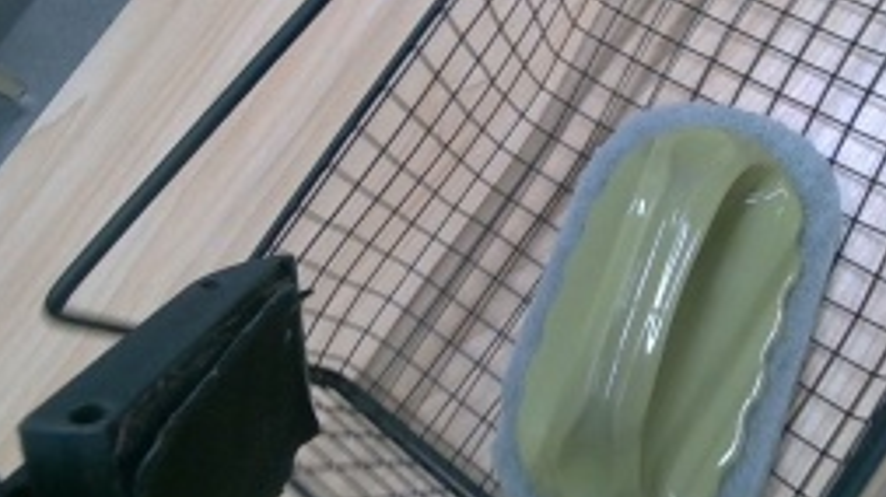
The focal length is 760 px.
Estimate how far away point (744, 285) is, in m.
0.205
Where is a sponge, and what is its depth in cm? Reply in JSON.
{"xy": [649, 383], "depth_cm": 18.7}
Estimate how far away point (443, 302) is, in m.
0.259
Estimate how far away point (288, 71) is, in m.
0.316
